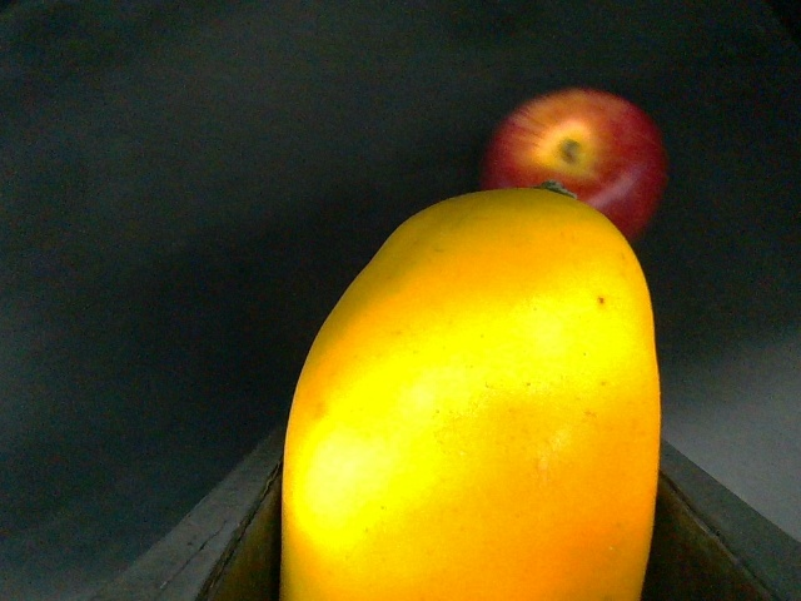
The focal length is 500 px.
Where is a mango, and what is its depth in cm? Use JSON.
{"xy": [476, 374], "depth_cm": 6.5}
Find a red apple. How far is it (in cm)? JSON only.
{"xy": [575, 150], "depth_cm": 21.3}
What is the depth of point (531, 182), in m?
0.218
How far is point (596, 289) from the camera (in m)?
0.070
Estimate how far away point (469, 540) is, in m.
0.063
